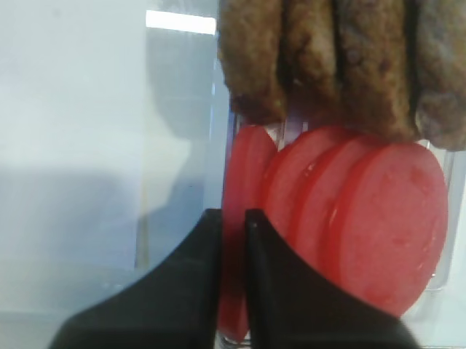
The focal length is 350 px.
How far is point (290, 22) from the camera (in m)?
0.108
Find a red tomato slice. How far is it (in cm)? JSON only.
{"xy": [255, 149], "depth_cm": 12.2}
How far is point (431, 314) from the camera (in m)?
0.198
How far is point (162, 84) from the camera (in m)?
0.168
